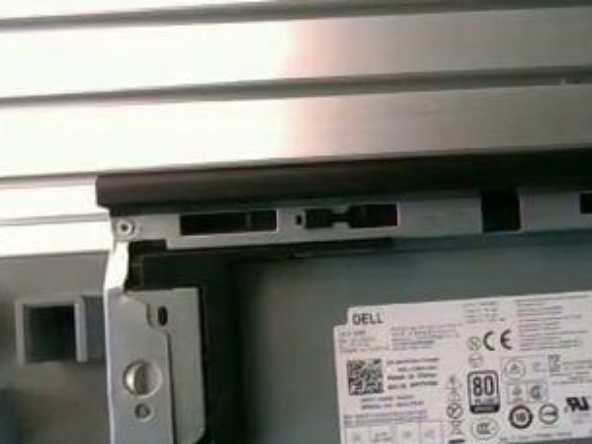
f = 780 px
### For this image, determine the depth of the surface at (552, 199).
Close to 0.209 m.

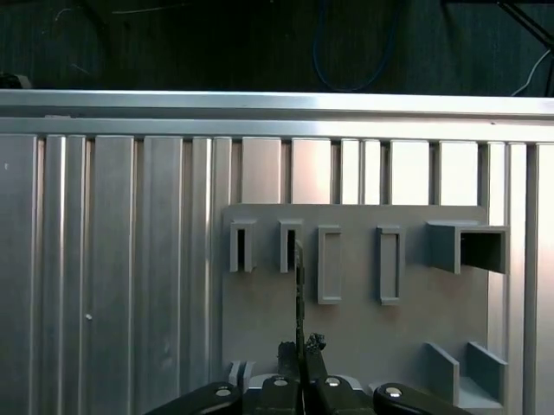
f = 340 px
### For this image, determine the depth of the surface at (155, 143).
Close to 0.275 m.

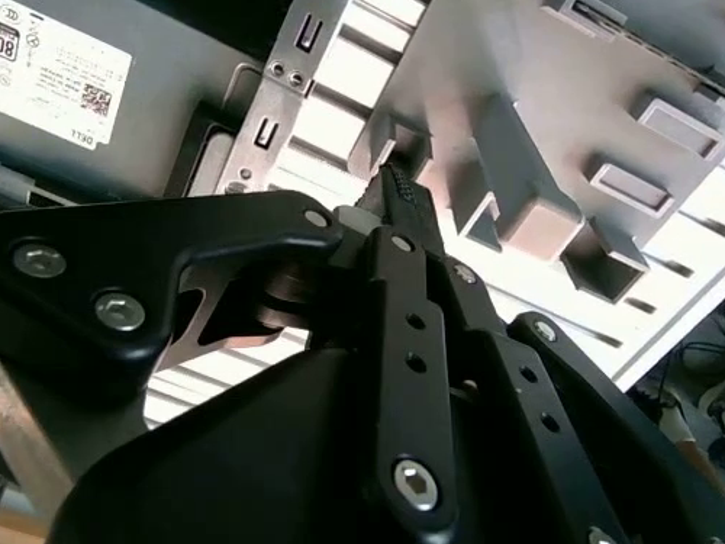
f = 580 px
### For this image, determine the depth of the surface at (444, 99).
Close to 0.354 m.

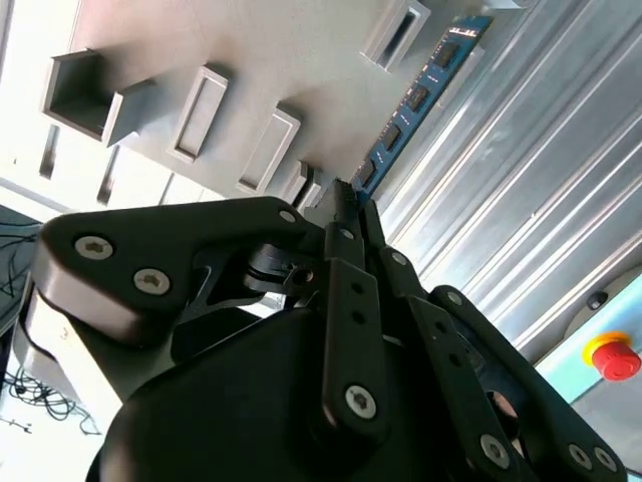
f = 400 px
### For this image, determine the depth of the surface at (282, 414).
Close to 0.066 m.

